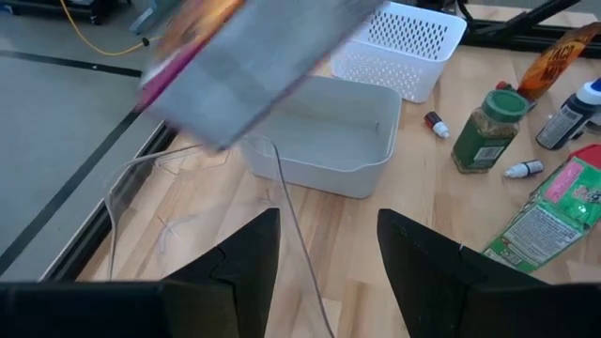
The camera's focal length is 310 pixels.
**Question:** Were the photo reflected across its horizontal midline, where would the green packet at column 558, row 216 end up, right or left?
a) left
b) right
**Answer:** b

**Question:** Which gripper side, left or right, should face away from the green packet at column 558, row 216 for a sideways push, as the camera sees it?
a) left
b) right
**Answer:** a

